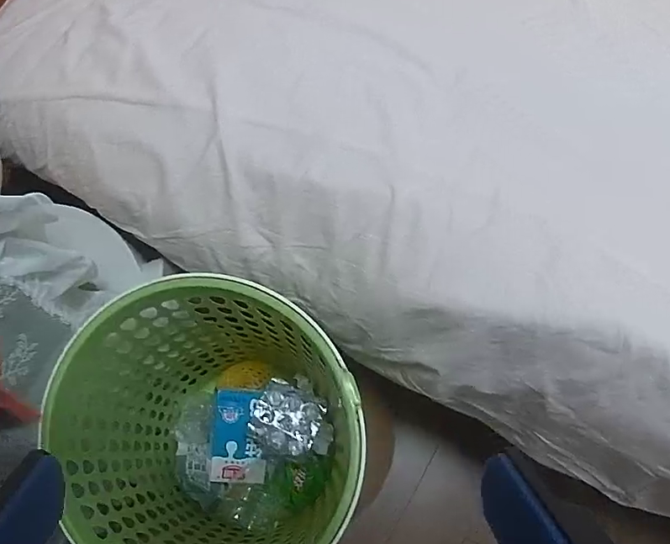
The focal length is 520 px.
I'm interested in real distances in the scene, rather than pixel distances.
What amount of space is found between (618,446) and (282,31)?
553 mm

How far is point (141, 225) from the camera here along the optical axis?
51.0 cm

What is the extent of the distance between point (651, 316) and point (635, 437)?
0.126m

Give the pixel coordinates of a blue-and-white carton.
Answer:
(234, 430)

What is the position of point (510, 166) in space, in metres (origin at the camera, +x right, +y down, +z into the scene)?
(0.160, -0.096, 0.445)

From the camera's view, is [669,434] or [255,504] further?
[255,504]

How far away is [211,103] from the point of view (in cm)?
48.9

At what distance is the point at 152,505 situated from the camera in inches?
18.78

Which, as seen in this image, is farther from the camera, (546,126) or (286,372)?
(286,372)

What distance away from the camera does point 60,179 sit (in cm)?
52.7

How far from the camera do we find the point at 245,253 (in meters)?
0.480

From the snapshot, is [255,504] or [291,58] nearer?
[291,58]

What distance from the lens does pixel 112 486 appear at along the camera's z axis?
433 millimetres

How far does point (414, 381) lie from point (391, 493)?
44.7 cm

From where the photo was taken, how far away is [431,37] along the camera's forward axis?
504mm

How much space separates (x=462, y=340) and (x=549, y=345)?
7.6 centimetres

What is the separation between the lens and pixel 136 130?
496mm

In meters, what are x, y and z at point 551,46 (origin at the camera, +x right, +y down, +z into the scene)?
(0.242, -0.247, 0.496)
